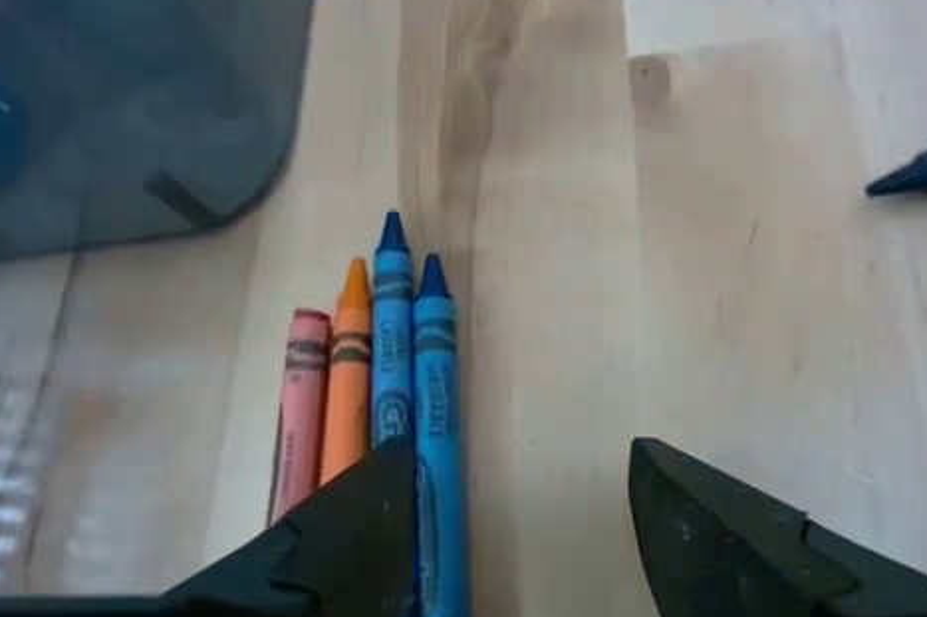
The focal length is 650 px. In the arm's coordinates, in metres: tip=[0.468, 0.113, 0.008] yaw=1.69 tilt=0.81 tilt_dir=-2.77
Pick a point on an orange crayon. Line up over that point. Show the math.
Orange crayon: at (352, 318)
Spot straight below the gripper: (534, 477)
Error right in the picture ≈ -0.034 m
Error up in the picture ≈ 0.033 m
Picture right, in the arm's axes = (cos(yaw), sin(yaw)) = (cos(1.69), sin(1.69)) = (-0.119, 0.993)
Picture up, in the arm's axes = (-sin(yaw), cos(yaw)) = (-0.993, -0.119)
Move = error right * picture right + error up * picture up = -0.034 * (-0.119, 0.993) + 0.033 * (-0.993, -0.119) = (-0.029, -0.038) m
New position = tip + move = (0.468, 0.113) + (-0.029, -0.038) = (0.439, 0.075) m
Length of the move = sqrt((-0.029)^2 + (-0.038)^2) = 0.048 m
Lined up already (within 0.02 m)? 0.048 >= 0.02, so no
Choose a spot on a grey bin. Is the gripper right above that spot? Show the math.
Grey bin: at (84, 127)
Spot straight below the gripper: (534, 477)
Error right in the picture ≈ -0.076 m
Error up in the picture ≈ 0.062 m
Picture right, in the arm's axes = (cos(yaw), sin(yaw)) = (cos(1.69), sin(1.69)) = (-0.119, 0.993)
Picture up, in the arm's axes = (-sin(yaw), cos(yaw)) = (-0.993, -0.119)
Move = error right * picture right + error up * picture up = -0.076 * (-0.119, 0.993) + 0.062 * (-0.993, -0.119) = (-0.053, -0.083) m
New position = tip + move = (0.468, 0.113) + (-0.053, -0.083) = (0.415, 0.030) m
Length of the move = sqrt((-0.053)^2 + (-0.083)^2) = 0.098 m
Lined up (within 0.02 m)? 0.098 >= 0.02, so no
